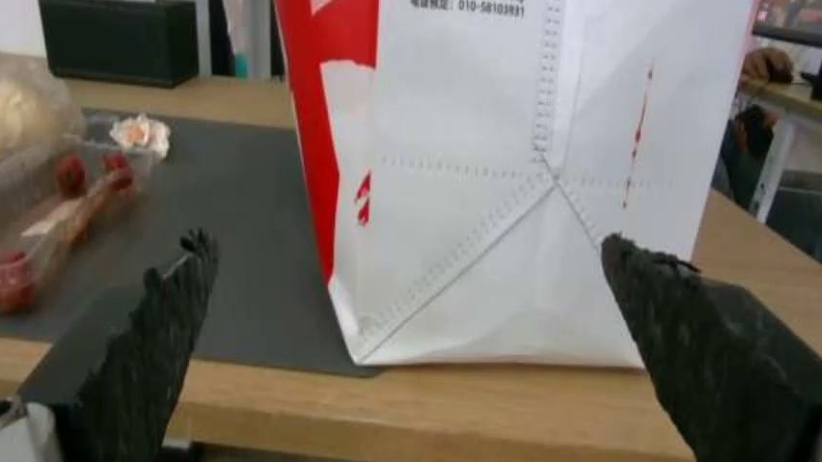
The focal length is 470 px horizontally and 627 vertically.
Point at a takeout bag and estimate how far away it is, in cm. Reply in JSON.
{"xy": [530, 145], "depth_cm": 24.6}
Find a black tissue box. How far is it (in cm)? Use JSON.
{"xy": [119, 37], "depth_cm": 74.9}
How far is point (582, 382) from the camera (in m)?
0.293
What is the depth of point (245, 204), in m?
0.445
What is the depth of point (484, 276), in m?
0.265
